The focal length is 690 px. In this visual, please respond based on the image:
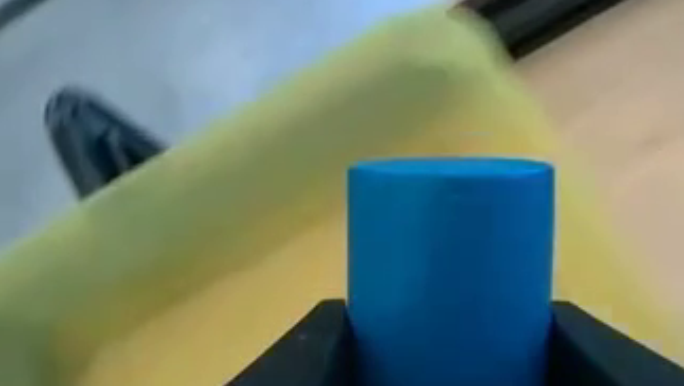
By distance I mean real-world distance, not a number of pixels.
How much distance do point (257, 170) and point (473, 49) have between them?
71mm

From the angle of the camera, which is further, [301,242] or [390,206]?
[301,242]

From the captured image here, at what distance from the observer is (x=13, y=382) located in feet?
0.74

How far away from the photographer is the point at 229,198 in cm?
20.8

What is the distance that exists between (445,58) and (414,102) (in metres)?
0.02

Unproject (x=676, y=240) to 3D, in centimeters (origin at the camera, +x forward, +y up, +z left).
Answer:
(20.2, -1.4, -10.1)

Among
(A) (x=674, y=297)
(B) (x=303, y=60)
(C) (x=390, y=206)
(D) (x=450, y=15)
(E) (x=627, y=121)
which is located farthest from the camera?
(B) (x=303, y=60)

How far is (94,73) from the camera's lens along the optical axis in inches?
57.95

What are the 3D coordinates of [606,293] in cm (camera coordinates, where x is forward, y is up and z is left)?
(20.3, -3.0, -8.0)

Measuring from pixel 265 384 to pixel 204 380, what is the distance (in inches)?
6.71

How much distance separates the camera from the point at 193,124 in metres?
1.34

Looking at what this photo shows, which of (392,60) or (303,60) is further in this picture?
(303,60)

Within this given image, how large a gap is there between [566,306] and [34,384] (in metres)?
0.20

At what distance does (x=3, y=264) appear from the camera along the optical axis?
0.20 meters

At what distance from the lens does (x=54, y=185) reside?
1.39 metres

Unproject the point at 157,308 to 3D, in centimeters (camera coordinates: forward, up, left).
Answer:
(24.5, -4.1, 6.5)

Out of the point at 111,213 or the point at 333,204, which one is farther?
the point at 333,204

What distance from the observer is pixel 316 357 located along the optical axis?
0.08 meters

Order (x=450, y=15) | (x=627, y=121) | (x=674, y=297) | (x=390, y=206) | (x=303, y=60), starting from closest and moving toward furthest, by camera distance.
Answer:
(x=390, y=206) < (x=450, y=15) < (x=674, y=297) < (x=627, y=121) < (x=303, y=60)

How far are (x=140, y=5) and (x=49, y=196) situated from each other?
452 millimetres

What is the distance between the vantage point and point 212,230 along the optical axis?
218 millimetres

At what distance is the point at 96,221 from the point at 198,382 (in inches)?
2.79

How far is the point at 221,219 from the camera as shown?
21.5 centimetres
